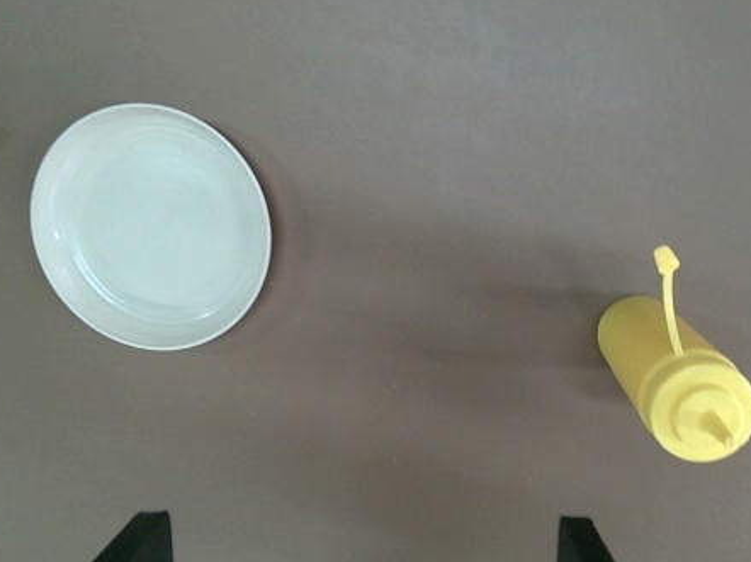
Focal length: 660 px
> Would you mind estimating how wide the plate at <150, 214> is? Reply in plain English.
Approximately 199 millimetres.
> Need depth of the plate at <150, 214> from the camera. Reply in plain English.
Around 541 millimetres.
